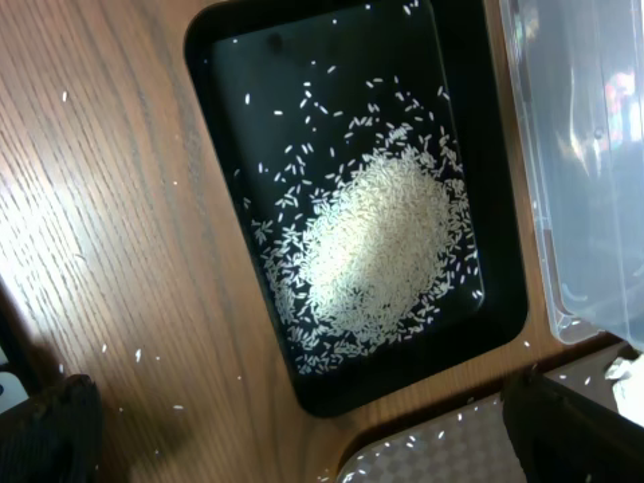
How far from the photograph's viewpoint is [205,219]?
0.963ft

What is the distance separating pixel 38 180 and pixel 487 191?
0.306 m

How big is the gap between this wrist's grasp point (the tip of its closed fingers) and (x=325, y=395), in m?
0.257

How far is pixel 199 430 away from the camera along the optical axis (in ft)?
1.062

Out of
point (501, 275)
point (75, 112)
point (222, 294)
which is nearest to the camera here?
point (75, 112)

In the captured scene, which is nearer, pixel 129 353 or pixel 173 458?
pixel 129 353

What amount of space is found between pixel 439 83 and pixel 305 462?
313 millimetres

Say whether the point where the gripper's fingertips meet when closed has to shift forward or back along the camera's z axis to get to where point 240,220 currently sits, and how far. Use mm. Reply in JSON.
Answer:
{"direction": "forward", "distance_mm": 202}

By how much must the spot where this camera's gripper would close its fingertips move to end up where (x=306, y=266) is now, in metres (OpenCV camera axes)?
(-0.006, -0.016, 0.222)

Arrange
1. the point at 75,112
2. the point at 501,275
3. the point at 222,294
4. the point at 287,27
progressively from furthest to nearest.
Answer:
1. the point at 501,275
2. the point at 222,294
3. the point at 287,27
4. the point at 75,112

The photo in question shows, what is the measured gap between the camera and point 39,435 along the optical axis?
7.2cm

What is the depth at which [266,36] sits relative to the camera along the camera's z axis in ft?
0.911

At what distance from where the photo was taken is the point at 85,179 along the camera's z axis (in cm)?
26.7

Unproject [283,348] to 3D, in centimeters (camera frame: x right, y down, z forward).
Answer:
(-2.9, 8.0, 32.5)

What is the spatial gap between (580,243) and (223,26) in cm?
29.8

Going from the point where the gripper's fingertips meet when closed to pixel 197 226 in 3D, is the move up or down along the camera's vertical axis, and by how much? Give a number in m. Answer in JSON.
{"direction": "up", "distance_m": 0.044}

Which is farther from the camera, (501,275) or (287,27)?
(501,275)

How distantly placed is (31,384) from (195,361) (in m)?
0.104

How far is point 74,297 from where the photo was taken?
0.917 ft

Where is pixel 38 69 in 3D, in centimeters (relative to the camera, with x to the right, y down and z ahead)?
(-16.8, -10.2, 24.8)

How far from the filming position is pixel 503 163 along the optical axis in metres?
0.308

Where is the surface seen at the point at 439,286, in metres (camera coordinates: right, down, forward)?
(0.093, 0.036, 0.353)

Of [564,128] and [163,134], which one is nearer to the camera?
[163,134]

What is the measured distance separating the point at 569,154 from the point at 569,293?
0.404 feet

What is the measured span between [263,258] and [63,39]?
0.598 feet

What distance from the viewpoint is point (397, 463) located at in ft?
1.241

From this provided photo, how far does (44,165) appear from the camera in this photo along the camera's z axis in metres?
0.259
